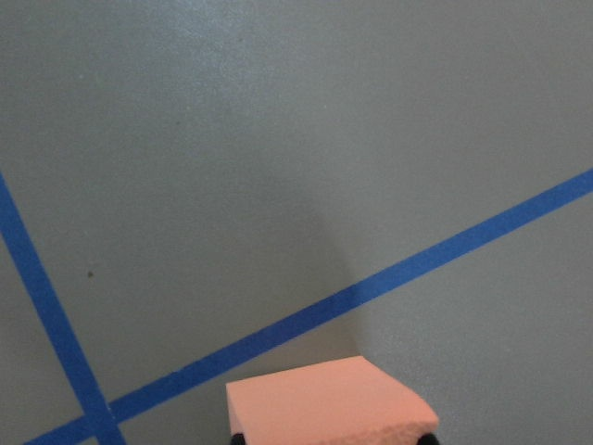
1. Give the depth of the spot at pixel [44, 341] relative to the camera.
Roughly 18.0cm.
2. What's the spatial distance between the spot at pixel [44, 341] and the spot at pixel [83, 398]?
Roughly 2.9cm.
3. Find the distance between the spot at pixel [83, 398] and the camera.
Roughly 18.1cm.
4. Estimate the distance from the camera to the spot at pixel [307, 268].
Roughly 19.2cm.
5. Judging from the image, how far is the spot at pixel [397, 238] from the spot at pixel [307, 268]?
Roughly 4.4cm.
